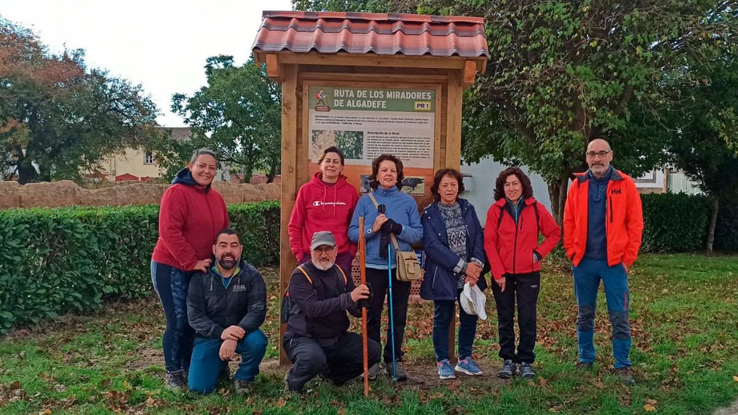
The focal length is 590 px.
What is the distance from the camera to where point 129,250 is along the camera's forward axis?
28.4 feet

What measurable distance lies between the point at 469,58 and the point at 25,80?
2387 cm

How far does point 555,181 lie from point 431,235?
8.82 metres

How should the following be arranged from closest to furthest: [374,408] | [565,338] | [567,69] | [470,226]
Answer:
[374,408] < [470,226] < [565,338] < [567,69]

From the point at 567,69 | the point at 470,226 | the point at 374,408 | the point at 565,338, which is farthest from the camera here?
the point at 567,69

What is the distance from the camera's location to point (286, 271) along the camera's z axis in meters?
5.44

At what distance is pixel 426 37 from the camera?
5.07m

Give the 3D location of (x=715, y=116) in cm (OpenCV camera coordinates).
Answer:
(708, -186, 1203)

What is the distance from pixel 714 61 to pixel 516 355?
9837 mm

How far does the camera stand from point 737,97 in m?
12.4

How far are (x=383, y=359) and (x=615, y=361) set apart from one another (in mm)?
2142

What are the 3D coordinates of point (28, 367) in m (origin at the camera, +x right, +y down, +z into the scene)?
(-3.23, 1.52, 5.58)

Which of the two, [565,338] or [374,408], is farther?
[565,338]

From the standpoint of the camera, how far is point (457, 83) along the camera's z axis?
5.45 metres

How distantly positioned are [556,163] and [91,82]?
2144cm

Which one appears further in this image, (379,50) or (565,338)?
(565,338)

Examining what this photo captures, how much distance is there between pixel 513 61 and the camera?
11336 millimetres

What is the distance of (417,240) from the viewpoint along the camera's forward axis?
489cm

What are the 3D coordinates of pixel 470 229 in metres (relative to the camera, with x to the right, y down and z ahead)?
(0.87, 0.19, 5.07)

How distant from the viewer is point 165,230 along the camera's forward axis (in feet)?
15.2

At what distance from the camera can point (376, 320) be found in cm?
503

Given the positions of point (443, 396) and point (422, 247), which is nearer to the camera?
point (443, 396)

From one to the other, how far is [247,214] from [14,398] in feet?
26.0
